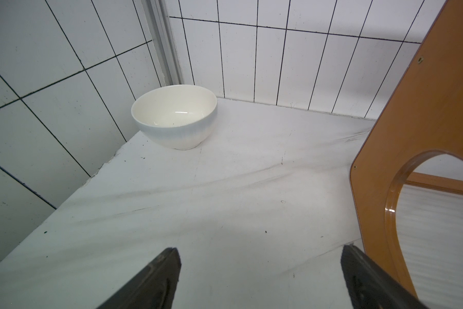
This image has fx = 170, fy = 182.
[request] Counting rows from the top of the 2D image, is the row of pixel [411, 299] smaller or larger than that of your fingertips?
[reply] larger
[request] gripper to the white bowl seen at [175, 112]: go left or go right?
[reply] left
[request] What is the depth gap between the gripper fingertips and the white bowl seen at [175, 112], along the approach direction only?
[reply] 0.261 m
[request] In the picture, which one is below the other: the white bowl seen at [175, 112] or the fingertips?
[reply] the fingertips
